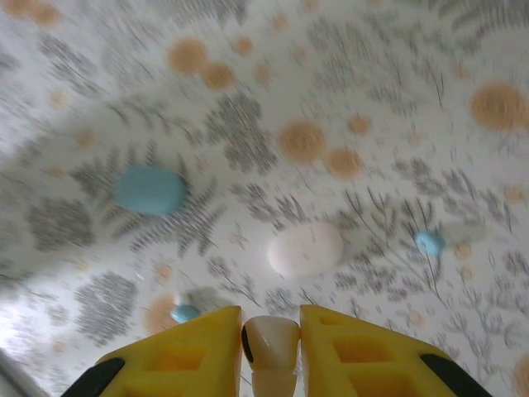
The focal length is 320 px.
If you measured the light-blue case at (149, 190) with a tape, what would you get along its longest side?
A: 118 mm
B: 62 mm
B
For the light-blue case at (149, 190), is its width over 90 mm?
A: Yes
B: No
B
What is the depth value of the light-blue case at (149, 190)?
A: 274 mm
B: 1229 mm
C: 580 mm
A
dist the light-blue case at (149, 190) to the closed white case at (305, 248)?
A: 264 mm
B: 140 mm
B
